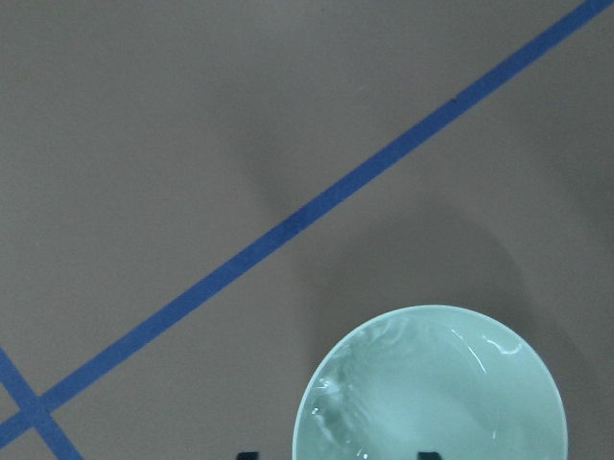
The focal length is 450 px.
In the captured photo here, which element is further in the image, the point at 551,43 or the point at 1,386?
the point at 551,43

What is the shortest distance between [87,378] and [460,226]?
210 millimetres

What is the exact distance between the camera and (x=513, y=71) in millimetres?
245

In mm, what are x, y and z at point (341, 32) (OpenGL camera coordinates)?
(18, 107, -238)

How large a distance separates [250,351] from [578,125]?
219mm

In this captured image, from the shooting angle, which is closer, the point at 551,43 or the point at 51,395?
the point at 51,395

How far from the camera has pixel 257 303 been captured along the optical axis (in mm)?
233

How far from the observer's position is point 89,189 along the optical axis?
0.745 feet

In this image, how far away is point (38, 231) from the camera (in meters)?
0.225

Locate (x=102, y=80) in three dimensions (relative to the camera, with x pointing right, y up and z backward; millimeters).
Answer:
(-105, 78, -228)

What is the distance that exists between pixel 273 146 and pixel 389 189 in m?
0.066

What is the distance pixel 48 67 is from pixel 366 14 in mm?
167

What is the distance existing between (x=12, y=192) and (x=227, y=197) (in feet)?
0.353

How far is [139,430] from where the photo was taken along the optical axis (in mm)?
228

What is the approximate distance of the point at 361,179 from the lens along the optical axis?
23.8 cm

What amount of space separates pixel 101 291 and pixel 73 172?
0.206ft

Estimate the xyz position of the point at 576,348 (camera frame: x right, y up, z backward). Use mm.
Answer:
(149, -65, -246)

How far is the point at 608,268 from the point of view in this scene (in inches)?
9.77

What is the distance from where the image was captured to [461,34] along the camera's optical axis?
24.3 cm

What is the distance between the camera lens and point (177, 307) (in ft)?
0.753
